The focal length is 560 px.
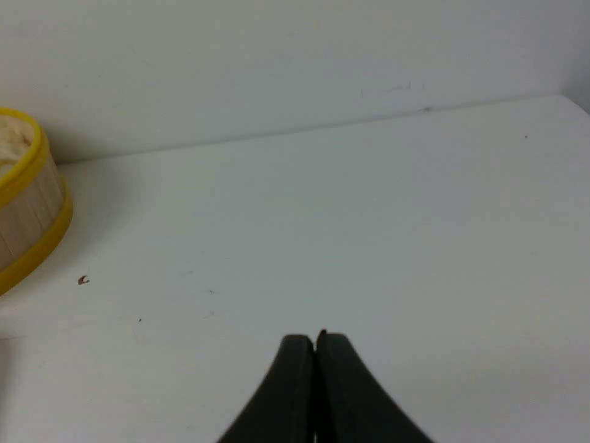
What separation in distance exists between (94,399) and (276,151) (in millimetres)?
305

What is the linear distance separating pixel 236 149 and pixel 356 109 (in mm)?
130

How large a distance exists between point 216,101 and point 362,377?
496 millimetres

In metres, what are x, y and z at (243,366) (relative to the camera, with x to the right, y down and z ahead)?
(-0.030, 0.084, 0.322)

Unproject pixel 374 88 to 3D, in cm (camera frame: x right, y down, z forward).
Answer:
(8.1, -13.4, 56.8)

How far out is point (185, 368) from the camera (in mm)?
326

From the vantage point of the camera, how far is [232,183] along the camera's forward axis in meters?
0.51

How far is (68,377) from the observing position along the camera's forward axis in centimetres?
33.1

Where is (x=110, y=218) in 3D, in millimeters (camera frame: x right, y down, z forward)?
(-159, -3, 481)

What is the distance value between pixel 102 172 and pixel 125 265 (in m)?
0.17

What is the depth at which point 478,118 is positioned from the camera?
560mm

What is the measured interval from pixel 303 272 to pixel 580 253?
7.26 inches

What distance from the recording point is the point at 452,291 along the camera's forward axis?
35.5cm

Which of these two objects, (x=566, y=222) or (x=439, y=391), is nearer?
(x=439, y=391)

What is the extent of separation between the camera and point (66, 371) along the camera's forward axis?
0.34 metres

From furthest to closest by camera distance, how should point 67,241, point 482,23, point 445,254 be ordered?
point 482,23 > point 67,241 > point 445,254

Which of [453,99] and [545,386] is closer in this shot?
[545,386]

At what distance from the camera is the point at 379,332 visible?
0.33 m

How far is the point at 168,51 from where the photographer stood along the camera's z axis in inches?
20.66

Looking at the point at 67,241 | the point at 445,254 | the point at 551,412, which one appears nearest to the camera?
the point at 551,412

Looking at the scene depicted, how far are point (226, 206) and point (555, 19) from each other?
1.193 feet

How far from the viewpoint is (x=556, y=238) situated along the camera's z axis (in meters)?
0.39
